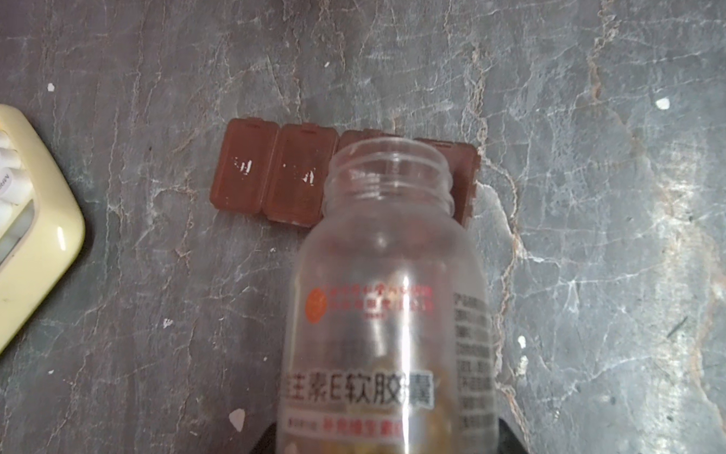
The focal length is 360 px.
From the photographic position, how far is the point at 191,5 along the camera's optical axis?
23.0 cm

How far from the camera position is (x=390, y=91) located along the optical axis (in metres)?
0.175

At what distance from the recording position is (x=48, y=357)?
8.42 inches

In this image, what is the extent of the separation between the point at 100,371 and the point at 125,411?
26 mm

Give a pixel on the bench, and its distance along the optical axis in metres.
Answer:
[658, 304], 0.124 metres

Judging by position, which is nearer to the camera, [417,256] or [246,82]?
[417,256]

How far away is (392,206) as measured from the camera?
84 mm

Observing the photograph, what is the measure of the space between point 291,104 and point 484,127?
0.320ft

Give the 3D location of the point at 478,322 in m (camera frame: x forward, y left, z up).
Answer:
(0.077, -0.025, -0.019)

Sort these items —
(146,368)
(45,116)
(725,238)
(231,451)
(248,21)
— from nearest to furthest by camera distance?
(725,238), (231,451), (146,368), (248,21), (45,116)

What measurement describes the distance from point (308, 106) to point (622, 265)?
15.4 cm

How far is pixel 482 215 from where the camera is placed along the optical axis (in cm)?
15.0

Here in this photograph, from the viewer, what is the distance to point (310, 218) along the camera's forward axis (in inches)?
5.92

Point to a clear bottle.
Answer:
(387, 304)

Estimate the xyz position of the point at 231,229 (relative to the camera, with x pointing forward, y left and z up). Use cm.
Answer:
(19.0, 6.6, -0.2)

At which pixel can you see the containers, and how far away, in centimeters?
[263, 174], 16.1 centimeters

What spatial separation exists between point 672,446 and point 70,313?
0.937 feet

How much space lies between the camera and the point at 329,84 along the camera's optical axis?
0.187 meters

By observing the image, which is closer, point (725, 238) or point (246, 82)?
point (725, 238)

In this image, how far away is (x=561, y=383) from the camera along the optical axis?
13.0 centimetres
